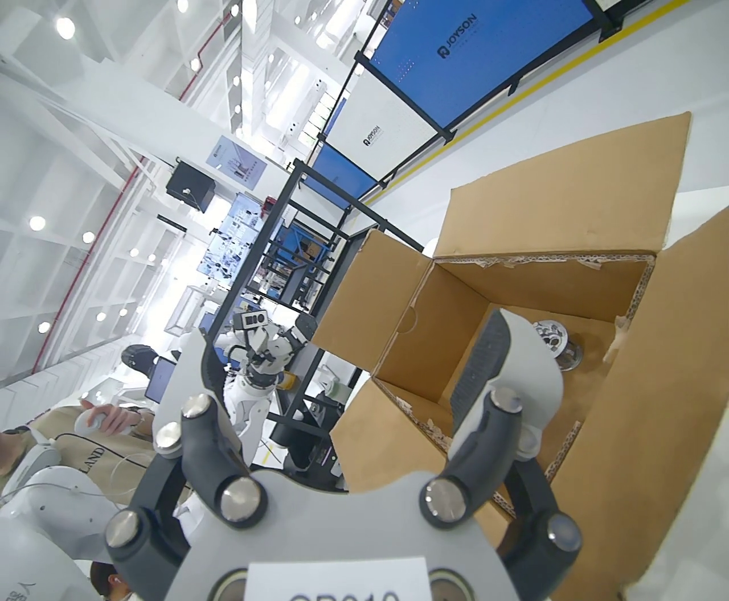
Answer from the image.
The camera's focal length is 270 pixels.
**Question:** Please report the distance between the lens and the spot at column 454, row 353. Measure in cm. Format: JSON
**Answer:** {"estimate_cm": 51.6}

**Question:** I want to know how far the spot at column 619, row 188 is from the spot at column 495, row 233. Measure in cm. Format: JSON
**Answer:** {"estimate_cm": 13.6}

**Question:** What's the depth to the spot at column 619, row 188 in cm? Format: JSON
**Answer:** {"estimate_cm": 22.3}

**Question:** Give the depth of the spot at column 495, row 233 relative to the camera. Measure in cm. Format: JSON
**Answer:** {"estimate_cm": 34.8}

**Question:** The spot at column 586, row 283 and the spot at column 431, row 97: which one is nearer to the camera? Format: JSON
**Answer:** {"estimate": "spot at column 586, row 283"}

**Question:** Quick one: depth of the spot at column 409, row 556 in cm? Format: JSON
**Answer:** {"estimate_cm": 5.2}

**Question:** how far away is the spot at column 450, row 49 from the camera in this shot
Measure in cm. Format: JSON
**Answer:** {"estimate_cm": 193.0}

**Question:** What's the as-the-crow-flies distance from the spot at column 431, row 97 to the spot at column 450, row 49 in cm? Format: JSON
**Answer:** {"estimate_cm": 46.5}

